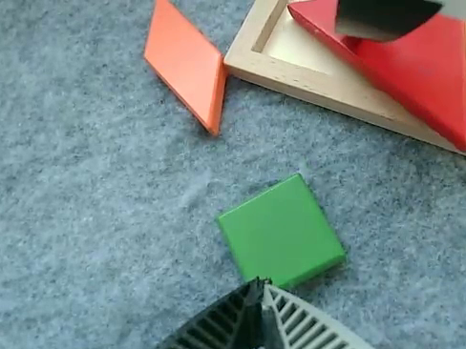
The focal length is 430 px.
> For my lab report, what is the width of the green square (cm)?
3.5
